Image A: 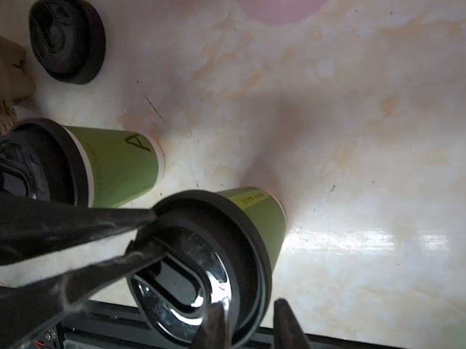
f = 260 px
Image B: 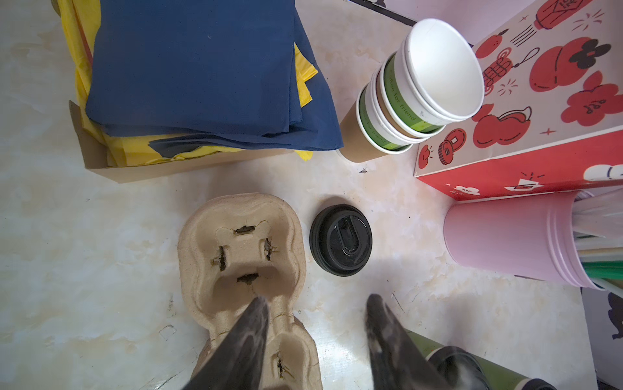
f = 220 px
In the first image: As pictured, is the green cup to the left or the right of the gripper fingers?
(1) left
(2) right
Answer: 1
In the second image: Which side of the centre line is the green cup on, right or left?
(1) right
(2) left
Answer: 1
